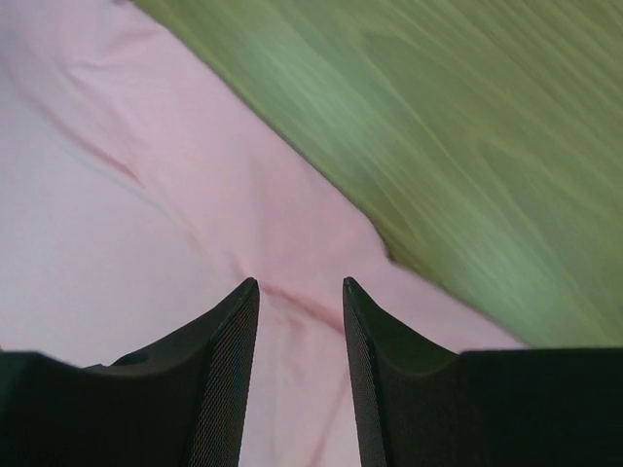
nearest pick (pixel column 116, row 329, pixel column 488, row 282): pixel column 488, row 282
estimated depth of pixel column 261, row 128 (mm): 285
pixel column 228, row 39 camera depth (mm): 286
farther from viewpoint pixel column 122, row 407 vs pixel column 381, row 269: pixel column 381, row 269
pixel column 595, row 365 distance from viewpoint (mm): 33
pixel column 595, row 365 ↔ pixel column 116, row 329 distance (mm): 365
